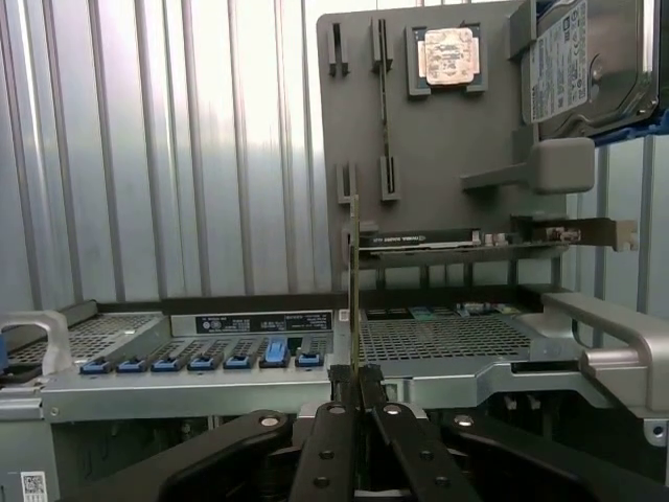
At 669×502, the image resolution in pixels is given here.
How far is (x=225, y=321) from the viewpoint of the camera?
0.355 metres

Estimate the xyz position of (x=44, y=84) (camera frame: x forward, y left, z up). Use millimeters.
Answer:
(355, 252, 150)

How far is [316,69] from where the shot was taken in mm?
352

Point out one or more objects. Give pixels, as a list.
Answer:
- ram (352, 282)

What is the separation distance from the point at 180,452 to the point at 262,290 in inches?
11.19

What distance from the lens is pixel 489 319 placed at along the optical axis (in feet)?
1.009

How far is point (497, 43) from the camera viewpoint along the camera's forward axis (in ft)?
1.108

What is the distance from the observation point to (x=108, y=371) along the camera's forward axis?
0.228 m

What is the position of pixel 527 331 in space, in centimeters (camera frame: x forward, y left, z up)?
(27.6, -13.1, -5.0)

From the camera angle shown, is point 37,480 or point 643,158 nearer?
point 37,480

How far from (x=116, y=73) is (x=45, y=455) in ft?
0.982

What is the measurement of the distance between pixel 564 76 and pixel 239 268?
288 mm

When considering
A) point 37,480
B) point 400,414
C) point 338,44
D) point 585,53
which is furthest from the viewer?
point 338,44

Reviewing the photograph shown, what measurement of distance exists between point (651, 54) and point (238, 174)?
0.290 m

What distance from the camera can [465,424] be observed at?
10.0cm

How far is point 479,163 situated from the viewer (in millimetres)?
348

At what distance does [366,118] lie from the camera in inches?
13.57
